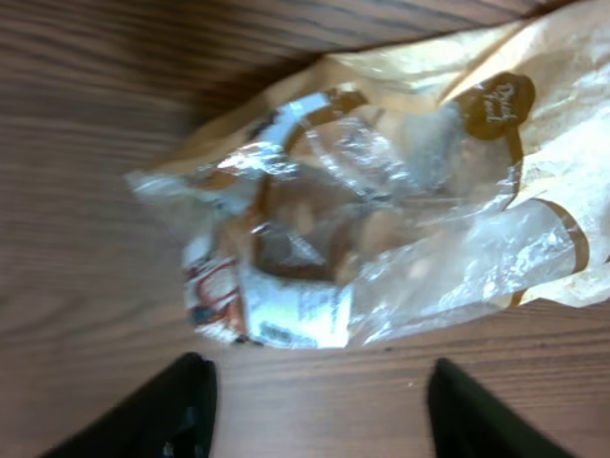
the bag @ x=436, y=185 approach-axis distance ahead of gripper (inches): 2.3
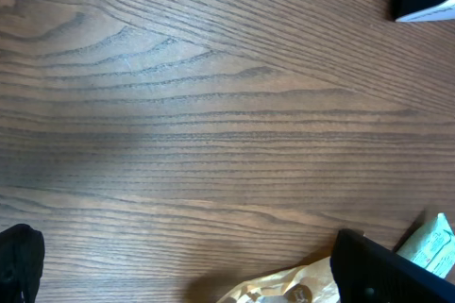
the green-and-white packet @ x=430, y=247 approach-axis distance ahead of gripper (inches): 7.2
